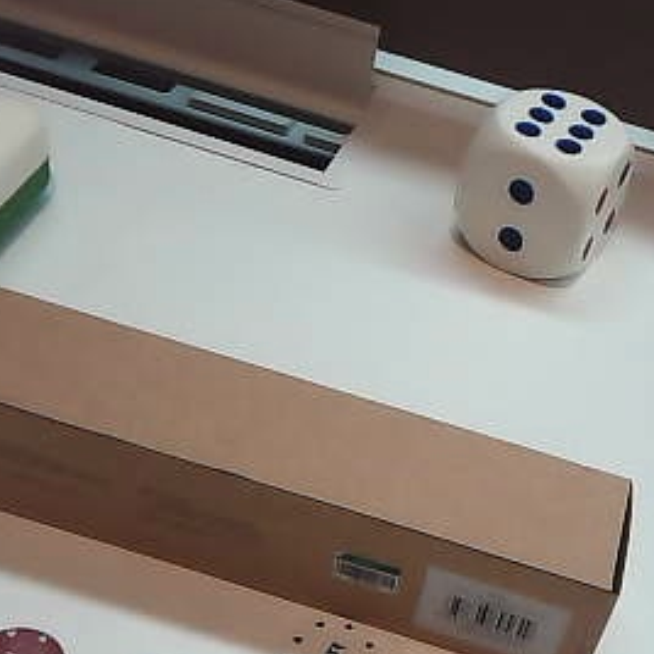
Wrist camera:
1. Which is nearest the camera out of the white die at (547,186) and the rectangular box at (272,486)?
The rectangular box
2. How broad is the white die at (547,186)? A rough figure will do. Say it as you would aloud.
Four inches
